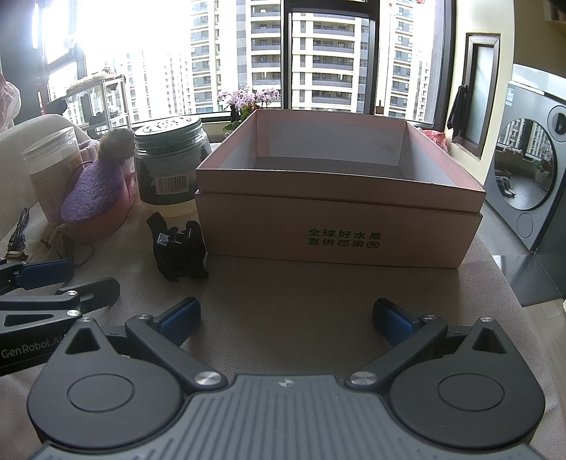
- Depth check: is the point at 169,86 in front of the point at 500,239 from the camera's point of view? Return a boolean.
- false
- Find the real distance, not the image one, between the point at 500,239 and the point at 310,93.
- 1.88 m
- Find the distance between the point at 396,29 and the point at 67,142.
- 2.51 m
